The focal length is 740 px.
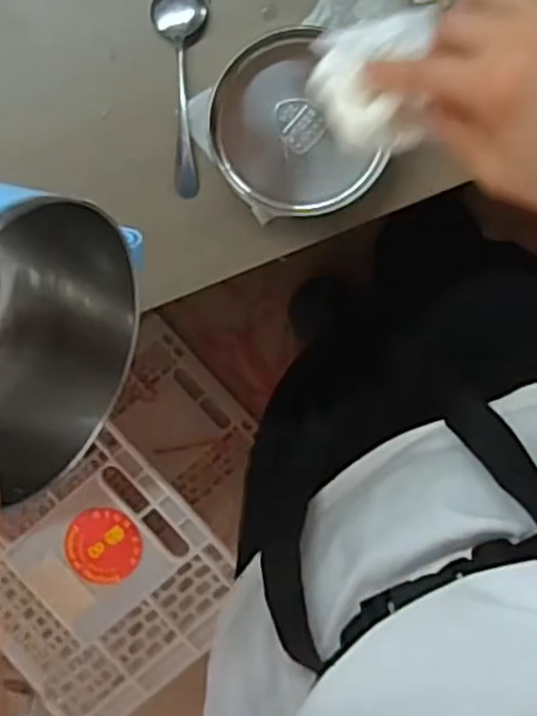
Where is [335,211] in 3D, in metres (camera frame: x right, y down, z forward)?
(0.050, -0.111, 0.548)

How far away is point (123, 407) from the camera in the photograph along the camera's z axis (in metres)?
1.39

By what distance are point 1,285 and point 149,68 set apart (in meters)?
0.24

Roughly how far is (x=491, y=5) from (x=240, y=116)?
24.5 centimetres

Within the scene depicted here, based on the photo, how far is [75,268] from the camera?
388 mm

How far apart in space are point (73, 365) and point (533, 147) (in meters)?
0.24

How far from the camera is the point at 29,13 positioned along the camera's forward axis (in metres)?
0.54

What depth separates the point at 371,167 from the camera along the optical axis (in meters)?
0.53

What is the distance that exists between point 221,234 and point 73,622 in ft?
2.01

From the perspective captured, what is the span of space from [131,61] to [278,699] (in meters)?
0.43

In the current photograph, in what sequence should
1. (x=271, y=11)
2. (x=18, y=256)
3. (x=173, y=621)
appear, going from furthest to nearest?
(x=173, y=621) → (x=271, y=11) → (x=18, y=256)

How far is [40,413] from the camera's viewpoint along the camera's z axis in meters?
0.36

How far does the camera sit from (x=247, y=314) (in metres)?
1.38

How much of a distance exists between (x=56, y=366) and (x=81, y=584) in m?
0.66

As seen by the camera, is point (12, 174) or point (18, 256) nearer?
point (18, 256)

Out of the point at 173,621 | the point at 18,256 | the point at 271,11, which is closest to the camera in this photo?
the point at 18,256

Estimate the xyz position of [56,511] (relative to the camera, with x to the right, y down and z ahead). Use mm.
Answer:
(-259, 180, 937)

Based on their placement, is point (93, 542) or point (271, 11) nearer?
point (271, 11)

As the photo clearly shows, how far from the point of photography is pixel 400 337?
2.392ft

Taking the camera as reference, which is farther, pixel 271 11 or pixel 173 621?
pixel 173 621

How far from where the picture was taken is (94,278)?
0.39 metres

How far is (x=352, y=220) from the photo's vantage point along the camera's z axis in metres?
0.55

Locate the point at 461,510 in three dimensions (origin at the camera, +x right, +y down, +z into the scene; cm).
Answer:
(9.3, 7.2, 38.4)
